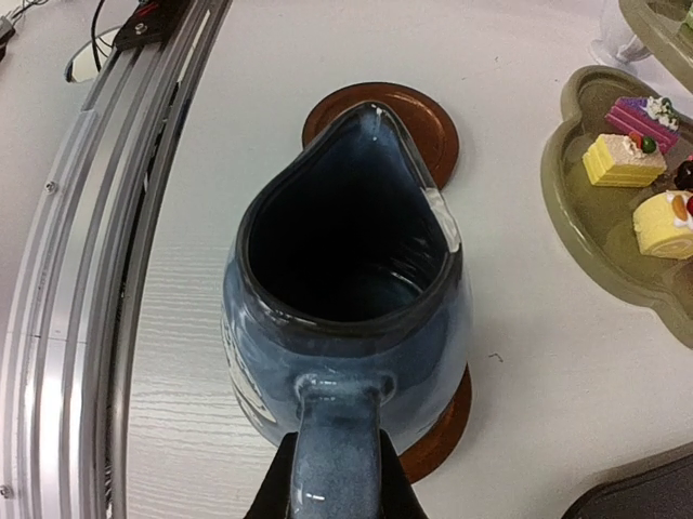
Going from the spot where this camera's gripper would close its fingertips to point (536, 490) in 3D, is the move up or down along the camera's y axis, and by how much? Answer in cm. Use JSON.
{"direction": "down", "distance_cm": 8.3}

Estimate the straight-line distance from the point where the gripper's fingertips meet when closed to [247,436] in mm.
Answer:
118

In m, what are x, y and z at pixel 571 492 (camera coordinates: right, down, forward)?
(0.140, 0.141, 0.164)

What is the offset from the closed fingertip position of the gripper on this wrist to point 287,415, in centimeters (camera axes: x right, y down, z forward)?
(-1.2, -1.5, -1.0)

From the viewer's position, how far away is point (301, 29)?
0.31m

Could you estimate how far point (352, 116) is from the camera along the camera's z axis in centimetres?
9.8

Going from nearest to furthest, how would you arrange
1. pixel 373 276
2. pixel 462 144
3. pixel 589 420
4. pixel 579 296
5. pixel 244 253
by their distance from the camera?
pixel 244 253
pixel 373 276
pixel 589 420
pixel 579 296
pixel 462 144

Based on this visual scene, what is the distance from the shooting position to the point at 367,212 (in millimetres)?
120

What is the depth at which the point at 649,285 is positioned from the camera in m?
0.19

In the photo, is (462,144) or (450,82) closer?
(462,144)

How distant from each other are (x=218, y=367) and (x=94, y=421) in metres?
0.10

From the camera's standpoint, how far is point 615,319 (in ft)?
0.66

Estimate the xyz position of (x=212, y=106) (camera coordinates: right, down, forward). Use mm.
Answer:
(-105, -128, 280)

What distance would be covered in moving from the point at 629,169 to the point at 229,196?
11.49 inches

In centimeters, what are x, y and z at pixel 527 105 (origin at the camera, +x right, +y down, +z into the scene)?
(16.0, -13.1, 26.9)

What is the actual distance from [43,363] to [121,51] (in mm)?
319

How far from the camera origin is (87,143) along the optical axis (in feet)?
0.85

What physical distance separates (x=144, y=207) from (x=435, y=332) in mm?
242

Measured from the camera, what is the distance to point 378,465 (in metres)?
0.06

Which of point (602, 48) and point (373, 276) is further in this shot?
point (602, 48)

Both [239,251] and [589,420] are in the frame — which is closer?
[239,251]

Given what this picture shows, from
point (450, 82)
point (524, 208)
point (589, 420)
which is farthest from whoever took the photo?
point (450, 82)

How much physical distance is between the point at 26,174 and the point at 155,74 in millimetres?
156

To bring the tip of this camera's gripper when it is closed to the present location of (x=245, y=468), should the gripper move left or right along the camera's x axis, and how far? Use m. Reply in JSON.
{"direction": "left", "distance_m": 0.052}

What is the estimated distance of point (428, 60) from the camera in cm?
29.1

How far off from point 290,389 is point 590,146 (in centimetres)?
27.7

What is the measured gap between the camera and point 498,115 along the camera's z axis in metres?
0.27
